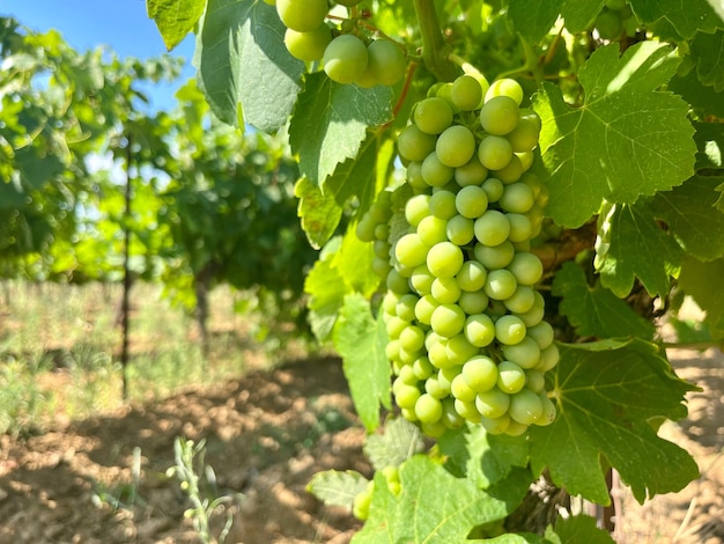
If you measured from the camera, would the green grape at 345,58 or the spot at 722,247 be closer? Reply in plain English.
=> The green grape at 345,58, by the look of it.
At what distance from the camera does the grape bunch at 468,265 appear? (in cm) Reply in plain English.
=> Around 39.4 centimetres.
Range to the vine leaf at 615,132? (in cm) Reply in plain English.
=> 40.6 centimetres or so.
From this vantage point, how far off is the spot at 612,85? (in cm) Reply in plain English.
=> About 40.6 centimetres.
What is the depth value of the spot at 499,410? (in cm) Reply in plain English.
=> Looks like 38.6 centimetres.
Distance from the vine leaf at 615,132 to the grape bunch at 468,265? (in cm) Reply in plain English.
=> It's about 9.0 centimetres.
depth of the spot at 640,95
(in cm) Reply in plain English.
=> Looks like 39.6 centimetres.
